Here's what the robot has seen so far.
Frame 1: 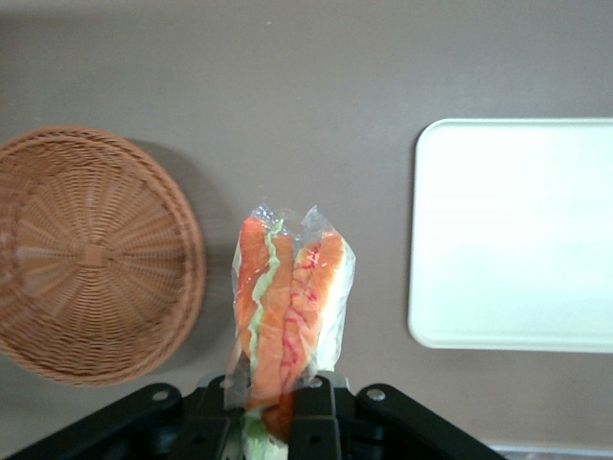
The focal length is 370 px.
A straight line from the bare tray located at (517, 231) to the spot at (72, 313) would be fifty-five centimetres long.
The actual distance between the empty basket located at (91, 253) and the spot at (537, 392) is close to fifty-seven centimetres.
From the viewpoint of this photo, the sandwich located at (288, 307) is thirteen centimetres away.
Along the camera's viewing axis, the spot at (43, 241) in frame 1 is forty-five centimetres out.
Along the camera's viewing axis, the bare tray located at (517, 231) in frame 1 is forty-three centimetres out.
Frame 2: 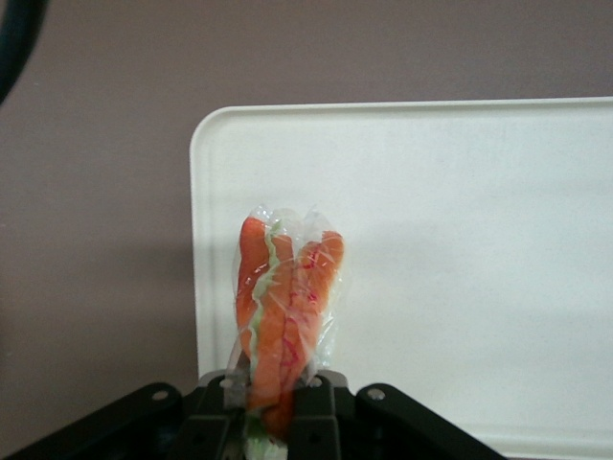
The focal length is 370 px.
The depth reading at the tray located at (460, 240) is twenty-eight centimetres.
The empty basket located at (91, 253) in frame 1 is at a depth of forty-four centimetres.
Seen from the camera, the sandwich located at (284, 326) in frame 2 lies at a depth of twelve centimetres.
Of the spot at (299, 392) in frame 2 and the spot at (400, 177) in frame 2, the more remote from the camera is the spot at (400, 177) in frame 2.
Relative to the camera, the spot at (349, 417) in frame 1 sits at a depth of eleven centimetres.
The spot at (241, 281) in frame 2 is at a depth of sixteen centimetres.
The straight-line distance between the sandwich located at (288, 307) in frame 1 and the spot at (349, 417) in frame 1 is four centimetres.
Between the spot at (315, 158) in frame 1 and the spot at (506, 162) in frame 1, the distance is twenty-two centimetres.
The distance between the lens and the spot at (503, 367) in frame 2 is twenty-nine centimetres.
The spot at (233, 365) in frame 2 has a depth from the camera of twelve centimetres.
